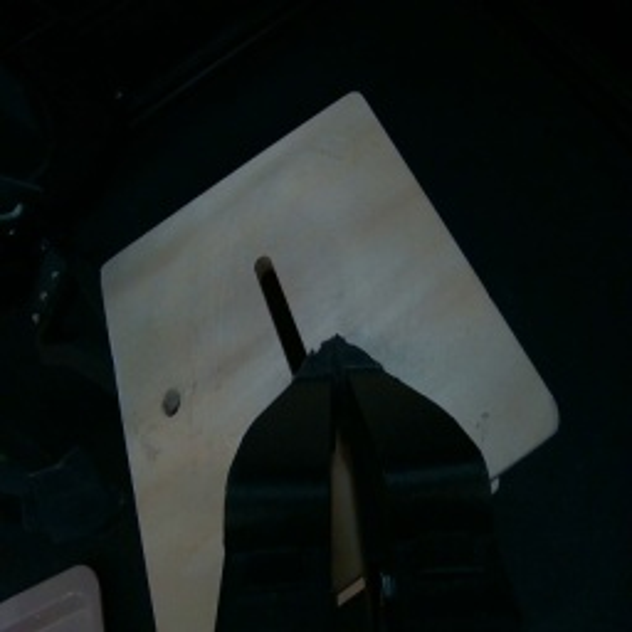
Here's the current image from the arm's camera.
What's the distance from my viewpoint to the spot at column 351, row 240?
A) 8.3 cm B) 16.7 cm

B) 16.7 cm

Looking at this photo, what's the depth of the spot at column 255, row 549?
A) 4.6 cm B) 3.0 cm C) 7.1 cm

C) 7.1 cm

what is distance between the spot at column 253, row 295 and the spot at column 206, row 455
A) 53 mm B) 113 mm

A) 53 mm

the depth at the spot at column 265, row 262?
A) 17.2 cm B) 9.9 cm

A) 17.2 cm

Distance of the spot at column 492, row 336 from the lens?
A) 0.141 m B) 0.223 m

A) 0.141 m

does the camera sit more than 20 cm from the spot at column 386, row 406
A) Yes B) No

B) No

